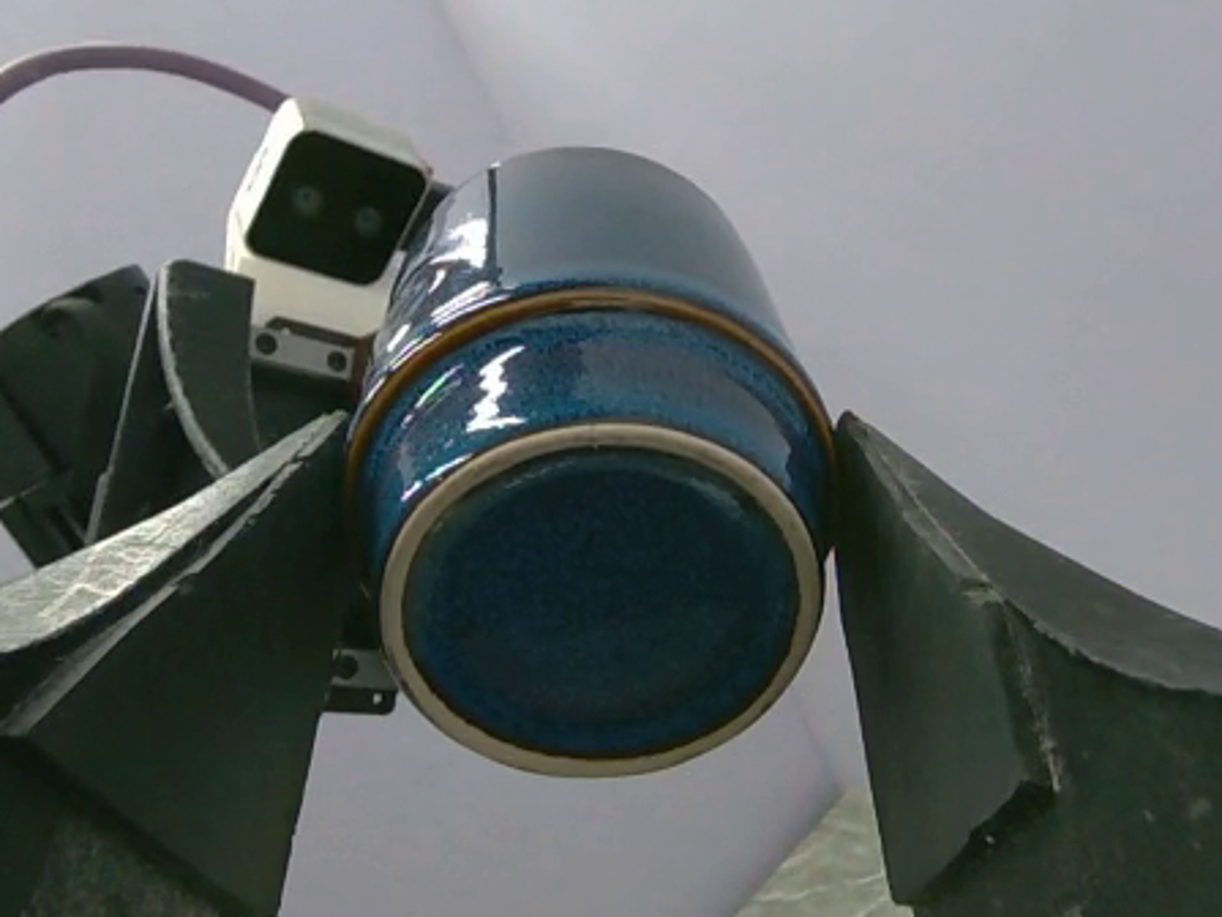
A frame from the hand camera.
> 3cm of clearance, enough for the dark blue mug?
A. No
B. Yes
A.
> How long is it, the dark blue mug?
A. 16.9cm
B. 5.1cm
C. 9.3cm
C.
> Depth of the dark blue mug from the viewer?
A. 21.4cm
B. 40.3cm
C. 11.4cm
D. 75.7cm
C.
